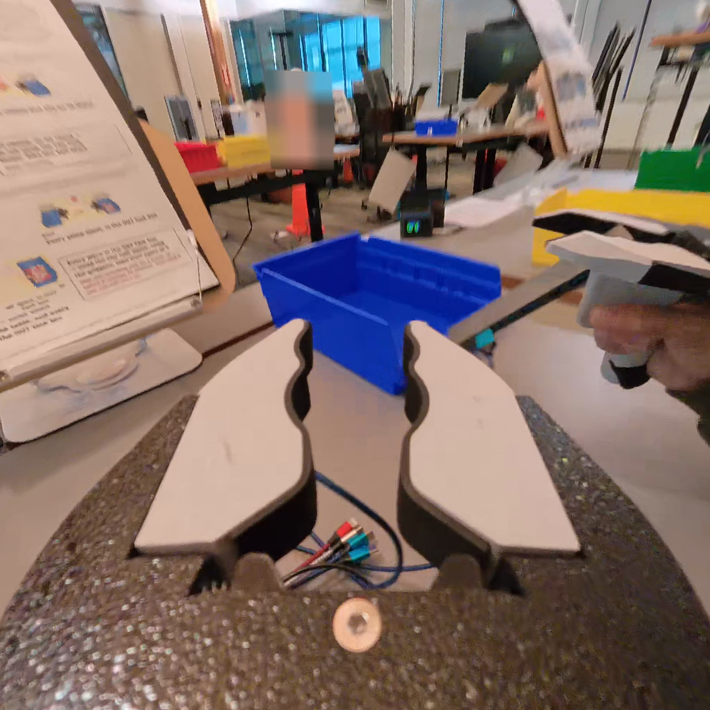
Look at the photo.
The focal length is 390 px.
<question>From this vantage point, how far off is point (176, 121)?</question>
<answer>319.9 cm</answer>
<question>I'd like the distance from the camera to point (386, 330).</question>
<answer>40.0 cm</answer>
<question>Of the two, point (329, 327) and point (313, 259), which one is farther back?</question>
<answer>Point (313, 259)</answer>
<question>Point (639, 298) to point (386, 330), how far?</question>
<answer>21.4 cm</answer>
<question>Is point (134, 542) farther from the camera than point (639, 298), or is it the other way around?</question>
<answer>Point (639, 298)</answer>
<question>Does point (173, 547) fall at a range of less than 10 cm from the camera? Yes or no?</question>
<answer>Yes</answer>
